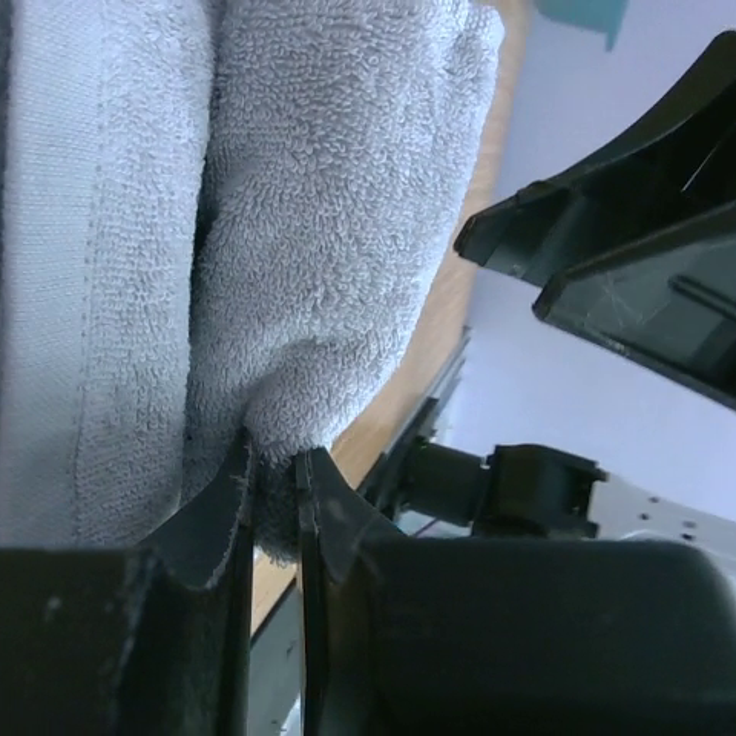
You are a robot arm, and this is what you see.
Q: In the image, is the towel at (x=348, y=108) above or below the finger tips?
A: The towel at (x=348, y=108) appears above the finger tips in the image.
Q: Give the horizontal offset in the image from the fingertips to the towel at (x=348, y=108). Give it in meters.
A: Lining my fingers up with the towel at (x=348, y=108) takes a sideways move of 0.015 meters to the right.
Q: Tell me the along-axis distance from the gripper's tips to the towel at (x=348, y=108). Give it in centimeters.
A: Along the tool axis, the towel at (x=348, y=108) sits beyond the tool tip by 3.9 centimeters.
